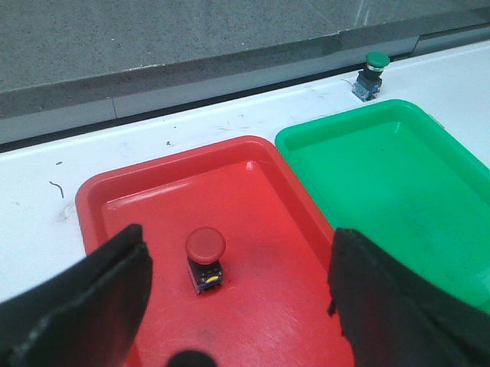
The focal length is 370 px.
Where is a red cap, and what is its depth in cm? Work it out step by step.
Pixel: (204, 245)
Edge pixels: (186, 245), (225, 245)
Span in the image = 225 - 186 = 39 px
Real span ~ 3.7 cm
Depth = focal length * real span / span in the image = 370 * 3.7 / 39 = 35.1 cm
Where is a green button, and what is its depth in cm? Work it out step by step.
Pixel: (377, 59)
Edge pixels: (366, 60), (389, 60)
Span in the image = 389 - 366 = 23 px
Real span ~ 3.7 cm
Depth = focal length * real span / span in the image = 370 * 3.7 / 23 = 59.5 cm
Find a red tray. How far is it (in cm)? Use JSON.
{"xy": [266, 317], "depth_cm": 39.1}
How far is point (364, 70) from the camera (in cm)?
63.5
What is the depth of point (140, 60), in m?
0.52
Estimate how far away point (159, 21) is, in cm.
58.9
